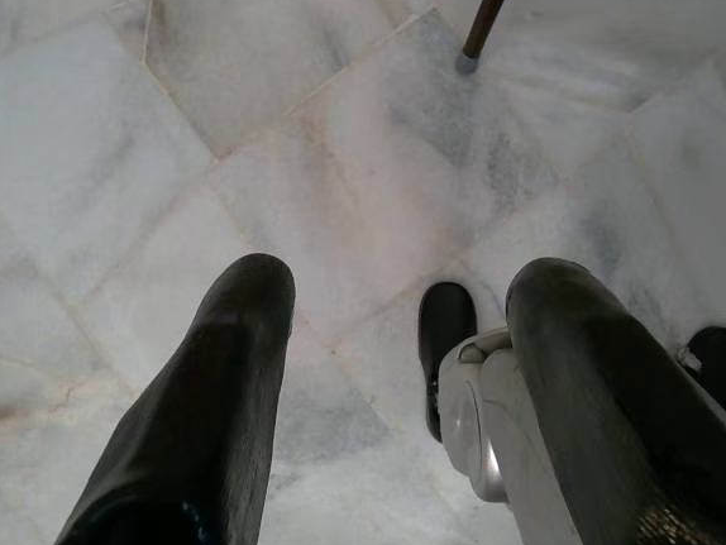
how far away is the pale marble floor at (211, 114) from the camera in this shot
A) 110.9 cm
B) 65.8 cm
B
What's the depth to point (663, 263)?
A) 44.1 cm
B) 62.1 cm
B
Of point (611, 34) and point (285, 288), which is a longer way from the camera?
A) point (611, 34)
B) point (285, 288)
A
Tell me the distance from the viewpoint to point (176, 234).
A) 66.5 cm
B) 45.3 cm
A
